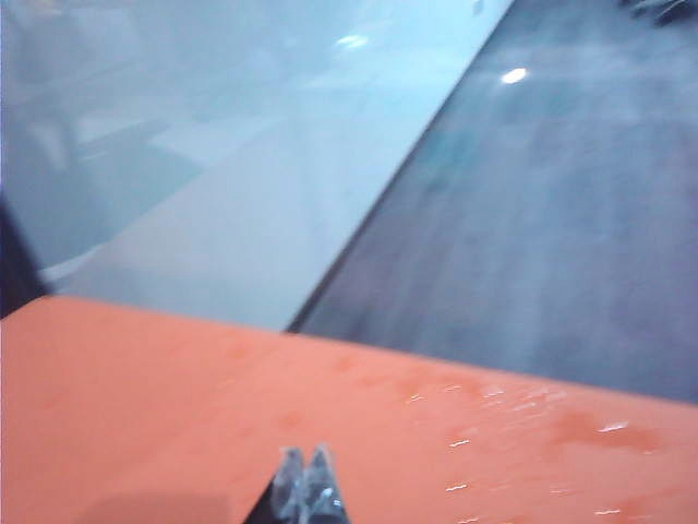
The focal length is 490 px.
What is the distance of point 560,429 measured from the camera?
0.324m

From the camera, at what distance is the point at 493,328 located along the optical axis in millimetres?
1348

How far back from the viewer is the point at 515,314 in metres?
1.381

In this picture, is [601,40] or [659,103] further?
[601,40]

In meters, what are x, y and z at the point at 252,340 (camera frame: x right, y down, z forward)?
(-0.089, 0.069, 0.428)

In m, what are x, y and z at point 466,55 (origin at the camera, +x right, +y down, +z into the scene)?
(0.645, -1.193, 2.896)

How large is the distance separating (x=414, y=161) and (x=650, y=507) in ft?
6.839

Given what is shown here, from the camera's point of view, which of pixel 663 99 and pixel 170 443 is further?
pixel 663 99

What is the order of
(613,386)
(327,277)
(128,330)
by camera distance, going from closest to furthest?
1. (128,330)
2. (613,386)
3. (327,277)

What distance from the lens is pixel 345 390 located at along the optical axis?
1.219 feet

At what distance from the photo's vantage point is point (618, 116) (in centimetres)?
236.3

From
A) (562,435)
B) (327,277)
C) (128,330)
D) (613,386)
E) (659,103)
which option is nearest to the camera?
(562,435)

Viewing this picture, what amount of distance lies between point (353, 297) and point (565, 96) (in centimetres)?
186.8

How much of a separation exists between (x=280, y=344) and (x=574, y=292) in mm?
1221

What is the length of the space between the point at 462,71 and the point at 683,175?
4.727 ft

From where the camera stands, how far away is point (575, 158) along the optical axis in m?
2.086

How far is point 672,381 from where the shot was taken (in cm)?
113.7

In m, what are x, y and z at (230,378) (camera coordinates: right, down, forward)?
(-0.099, 0.094, 0.395)

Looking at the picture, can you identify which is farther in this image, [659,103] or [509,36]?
[509,36]

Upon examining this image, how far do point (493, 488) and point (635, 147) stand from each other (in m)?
2.178

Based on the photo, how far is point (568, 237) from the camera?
1.644 meters

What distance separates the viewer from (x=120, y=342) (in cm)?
44.7

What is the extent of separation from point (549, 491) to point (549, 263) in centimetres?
135.0
